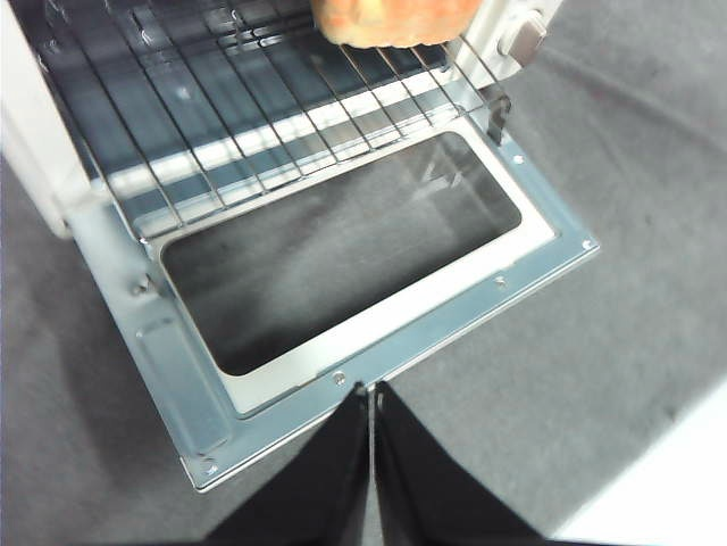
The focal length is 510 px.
the spot at pixel (25, 152) observed depth: 223 millimetres.
the spot at pixel (181, 489) distance from viewpoint: 272 millimetres.
depth to the spot at pixel (224, 185): 321 millimetres.
the spot at pixel (377, 412)–the spot at pixel (336, 529) distance: 31 millimetres.
which nearer the spot at pixel (377, 412) or the spot at pixel (336, 529): The spot at pixel (336, 529).
the spot at pixel (638, 21) camera distance: 554 millimetres.
depth to the spot at pixel (642, 406): 362 millimetres.
the spot at pixel (224, 185) ↔ the spot at pixel (638, 21) distance: 494 millimetres.
